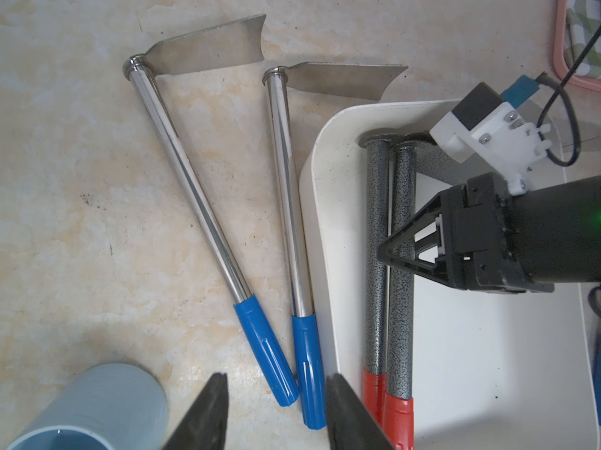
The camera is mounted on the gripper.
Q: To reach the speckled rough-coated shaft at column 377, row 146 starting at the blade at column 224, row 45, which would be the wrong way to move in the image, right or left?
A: left
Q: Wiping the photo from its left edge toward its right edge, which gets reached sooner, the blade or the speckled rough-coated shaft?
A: the blade
